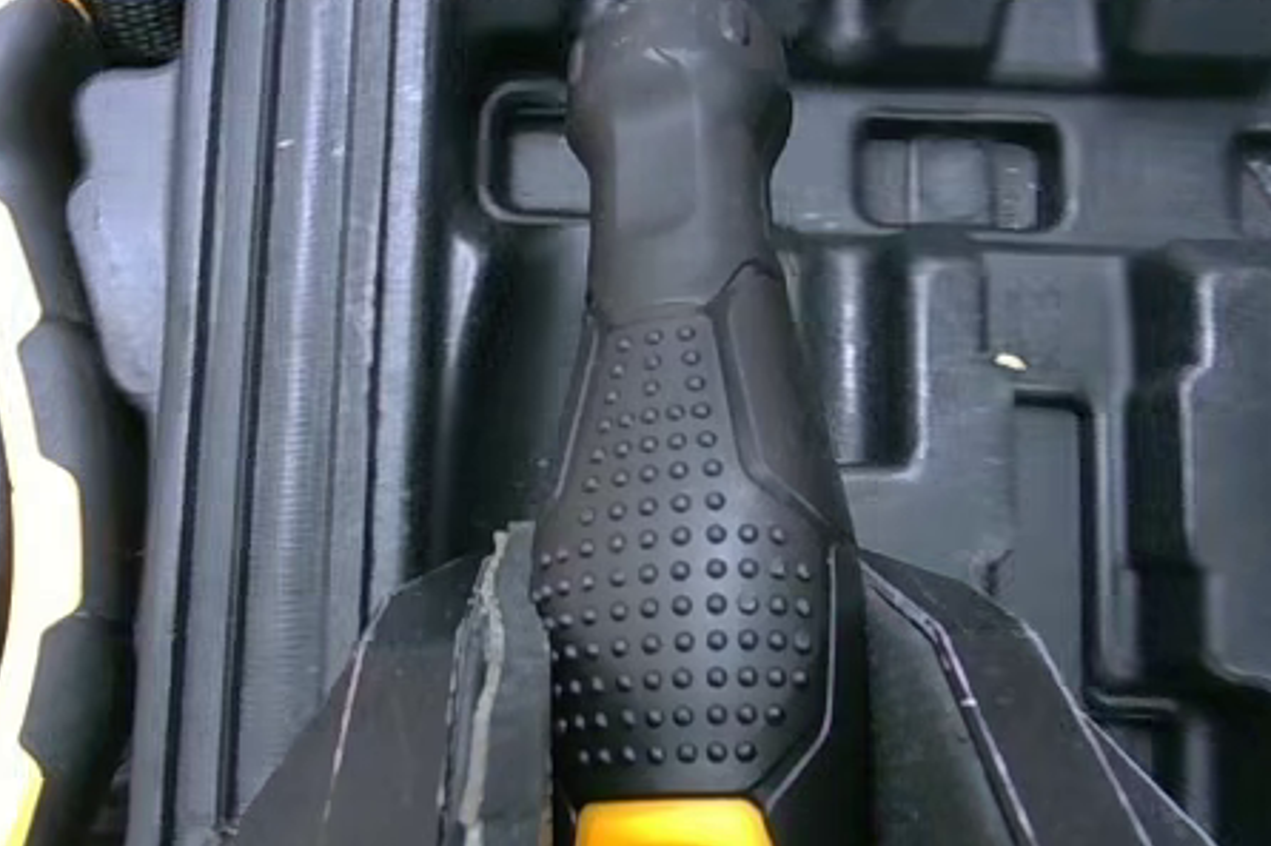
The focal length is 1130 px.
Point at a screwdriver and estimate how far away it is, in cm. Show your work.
Pixel: (696, 554)
Edge pixels: (563, 453), (824, 428)
Apparent size = sqrt((824 - 563)**2 + (453 - 428)**2) = 262 px
True size ~ 1.9 cm
Depth = focal length * true size / apparent size = 1130 * 1.9 / 262 = 8.2 cm
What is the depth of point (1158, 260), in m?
0.122
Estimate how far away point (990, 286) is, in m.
0.126
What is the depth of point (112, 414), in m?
0.113
